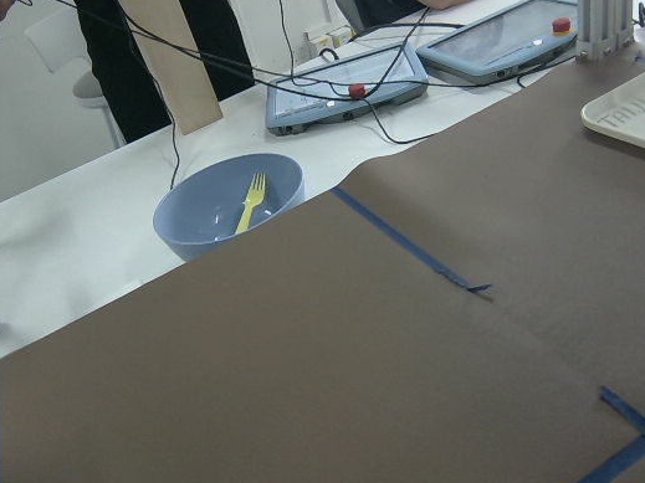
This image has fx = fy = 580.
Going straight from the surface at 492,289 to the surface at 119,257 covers 57.5 centimetres.
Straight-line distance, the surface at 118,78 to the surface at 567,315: 94.6 centimetres.
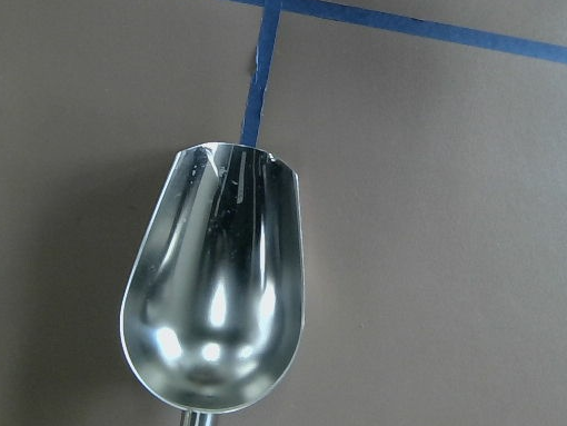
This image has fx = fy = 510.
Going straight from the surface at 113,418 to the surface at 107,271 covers 9.1 centimetres.
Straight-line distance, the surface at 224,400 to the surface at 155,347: 4.7 centimetres.
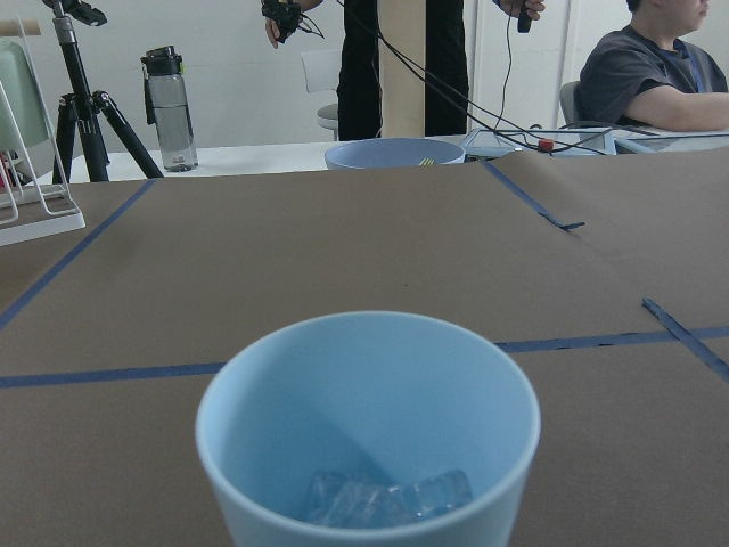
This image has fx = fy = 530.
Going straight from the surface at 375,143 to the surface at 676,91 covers 85.4 centimetres.
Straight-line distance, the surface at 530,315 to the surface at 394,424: 18.3 centimetres.
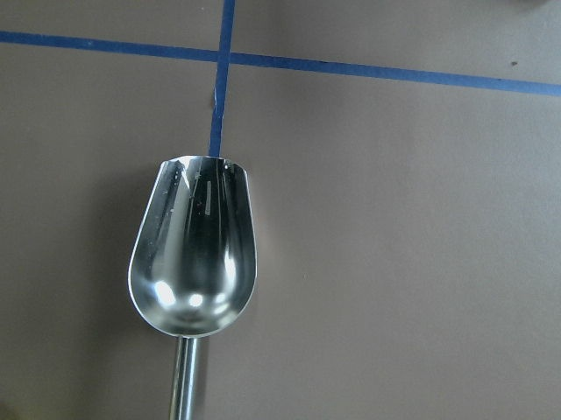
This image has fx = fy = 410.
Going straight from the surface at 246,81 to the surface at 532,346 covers 35.1 centimetres.
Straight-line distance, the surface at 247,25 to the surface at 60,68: 17.0 centimetres.
